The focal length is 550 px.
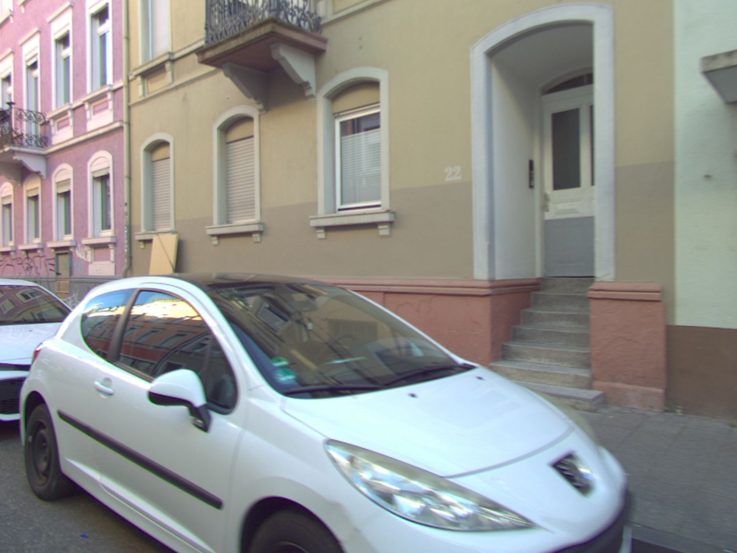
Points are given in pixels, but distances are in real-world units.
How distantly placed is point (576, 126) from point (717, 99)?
344 cm

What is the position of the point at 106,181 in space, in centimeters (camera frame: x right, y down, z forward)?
(-619, -218, 1286)

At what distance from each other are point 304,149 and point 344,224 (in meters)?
1.34

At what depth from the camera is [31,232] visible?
1544cm

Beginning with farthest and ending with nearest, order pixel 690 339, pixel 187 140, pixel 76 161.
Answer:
pixel 76 161, pixel 187 140, pixel 690 339

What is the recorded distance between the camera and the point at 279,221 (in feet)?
27.1

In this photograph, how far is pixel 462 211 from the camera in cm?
626

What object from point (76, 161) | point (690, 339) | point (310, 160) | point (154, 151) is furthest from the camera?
point (76, 161)

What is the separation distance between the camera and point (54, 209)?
13999mm

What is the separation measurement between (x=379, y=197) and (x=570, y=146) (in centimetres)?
286

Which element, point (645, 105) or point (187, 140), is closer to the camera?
point (645, 105)

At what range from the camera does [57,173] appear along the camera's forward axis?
13793 millimetres

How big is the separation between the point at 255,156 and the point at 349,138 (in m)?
1.74

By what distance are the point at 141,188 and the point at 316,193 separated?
508 centimetres

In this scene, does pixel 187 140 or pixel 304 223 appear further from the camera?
pixel 187 140

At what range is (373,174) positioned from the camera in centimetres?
741

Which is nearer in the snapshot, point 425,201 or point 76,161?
point 425,201

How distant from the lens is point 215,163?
9.31 meters

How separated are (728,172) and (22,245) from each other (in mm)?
16723

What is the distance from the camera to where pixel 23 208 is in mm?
15443

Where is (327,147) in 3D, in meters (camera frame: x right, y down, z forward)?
(-0.57, -1.75, 7.65)

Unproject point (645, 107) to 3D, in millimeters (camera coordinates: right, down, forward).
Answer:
(2511, -1492, 5028)

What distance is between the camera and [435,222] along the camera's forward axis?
6.46m
